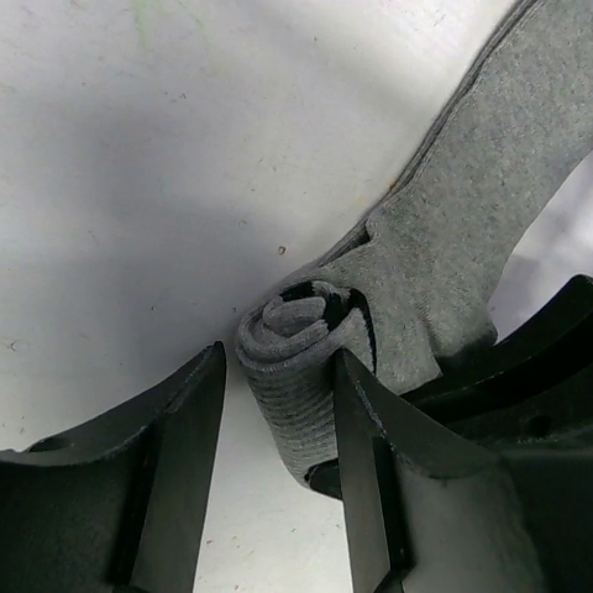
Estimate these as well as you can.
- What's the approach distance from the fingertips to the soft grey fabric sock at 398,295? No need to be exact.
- 33 mm
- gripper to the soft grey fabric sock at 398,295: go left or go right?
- Right
